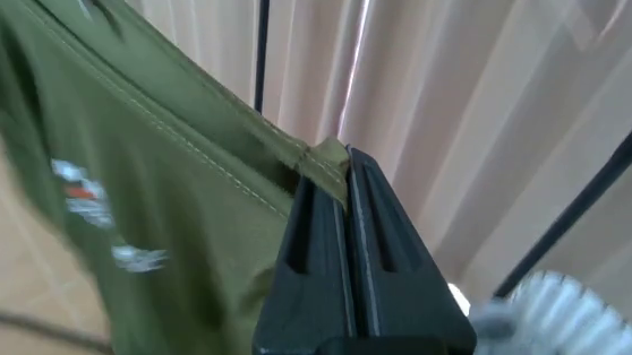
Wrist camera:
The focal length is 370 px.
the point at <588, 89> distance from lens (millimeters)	613
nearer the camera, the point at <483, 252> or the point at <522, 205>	point at <522, 205>
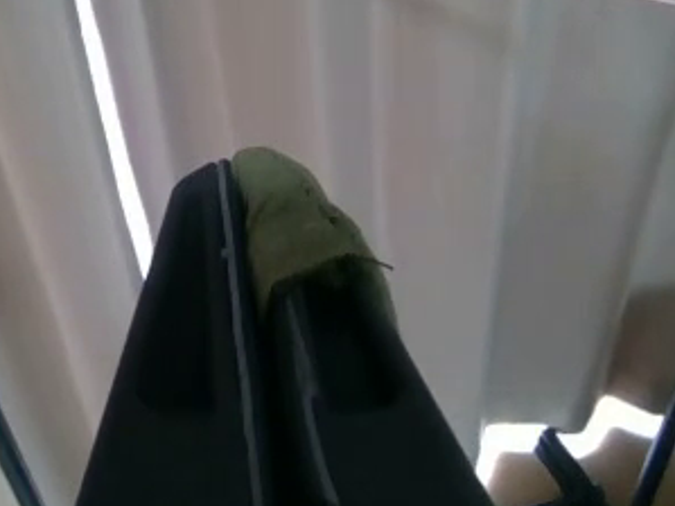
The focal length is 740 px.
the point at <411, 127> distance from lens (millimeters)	807
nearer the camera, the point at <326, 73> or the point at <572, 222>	point at <326, 73>
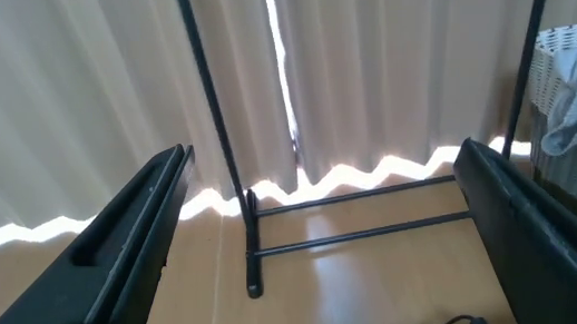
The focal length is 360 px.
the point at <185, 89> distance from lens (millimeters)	1020
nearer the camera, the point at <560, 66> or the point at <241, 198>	point at <560, 66>
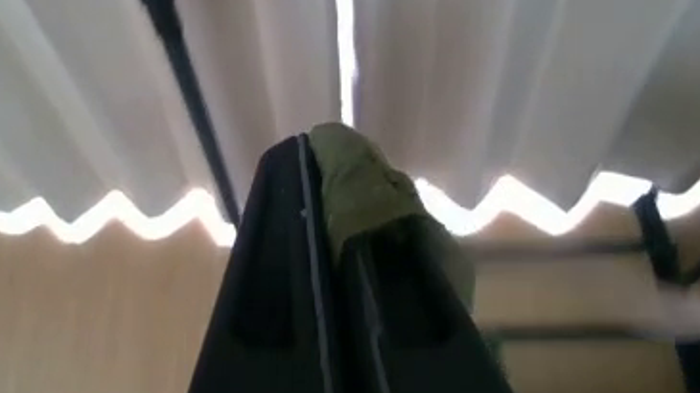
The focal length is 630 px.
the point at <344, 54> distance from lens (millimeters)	868
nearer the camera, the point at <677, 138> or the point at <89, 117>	point at <89, 117>
